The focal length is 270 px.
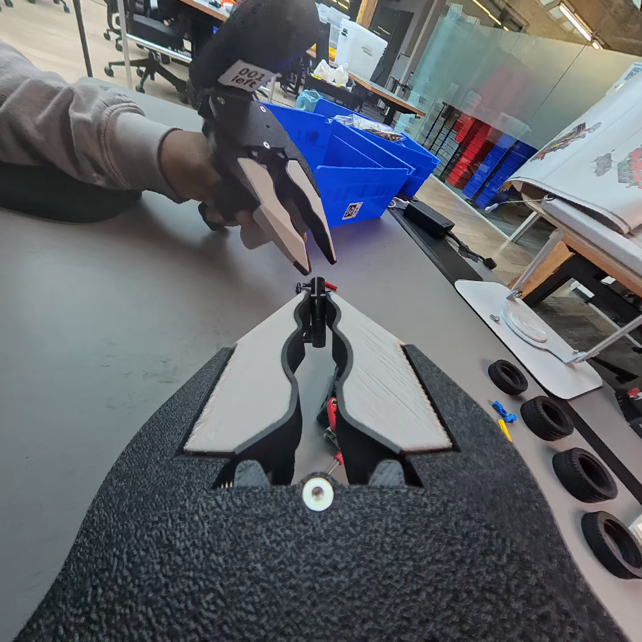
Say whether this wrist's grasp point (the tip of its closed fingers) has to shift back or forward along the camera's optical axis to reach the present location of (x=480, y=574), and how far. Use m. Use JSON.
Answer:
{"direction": "back", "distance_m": 0.110}

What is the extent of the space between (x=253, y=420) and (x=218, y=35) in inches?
10.46

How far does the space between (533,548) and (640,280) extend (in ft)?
1.331

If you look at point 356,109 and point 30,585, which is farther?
point 356,109

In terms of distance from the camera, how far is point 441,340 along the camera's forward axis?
13.48 inches

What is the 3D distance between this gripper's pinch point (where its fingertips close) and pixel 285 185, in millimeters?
151

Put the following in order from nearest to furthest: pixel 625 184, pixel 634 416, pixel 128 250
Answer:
1. pixel 128 250
2. pixel 625 184
3. pixel 634 416

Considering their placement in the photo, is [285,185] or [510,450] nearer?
[510,450]

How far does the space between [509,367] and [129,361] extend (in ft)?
1.307

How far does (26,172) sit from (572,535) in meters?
0.588

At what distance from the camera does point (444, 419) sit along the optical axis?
7.1 cm

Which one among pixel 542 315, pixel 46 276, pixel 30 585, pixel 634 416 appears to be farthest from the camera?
pixel 542 315

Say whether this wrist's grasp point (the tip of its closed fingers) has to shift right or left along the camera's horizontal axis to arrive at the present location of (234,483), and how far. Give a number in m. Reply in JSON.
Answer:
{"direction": "left", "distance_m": 0.019}

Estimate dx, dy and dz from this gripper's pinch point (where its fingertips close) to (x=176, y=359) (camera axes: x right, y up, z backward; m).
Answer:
(-0.111, -0.044, -0.053)

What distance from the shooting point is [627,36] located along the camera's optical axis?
271.3cm

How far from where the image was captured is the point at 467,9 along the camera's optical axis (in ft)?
13.637

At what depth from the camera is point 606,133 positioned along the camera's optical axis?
0.340 meters

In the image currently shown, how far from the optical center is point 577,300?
2913 millimetres

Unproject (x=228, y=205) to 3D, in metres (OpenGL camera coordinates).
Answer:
(-0.084, 0.105, -0.245)

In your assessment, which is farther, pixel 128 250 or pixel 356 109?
pixel 356 109

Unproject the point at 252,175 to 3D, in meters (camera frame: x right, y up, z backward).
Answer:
(-0.054, 0.116, -0.215)

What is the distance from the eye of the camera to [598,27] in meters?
2.889

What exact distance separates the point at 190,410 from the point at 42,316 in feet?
0.671

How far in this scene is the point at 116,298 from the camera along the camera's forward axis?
223 mm

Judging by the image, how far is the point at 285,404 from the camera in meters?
0.074

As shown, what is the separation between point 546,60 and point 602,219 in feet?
15.961

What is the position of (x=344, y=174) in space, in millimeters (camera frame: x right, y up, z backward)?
(31, 191, -351)
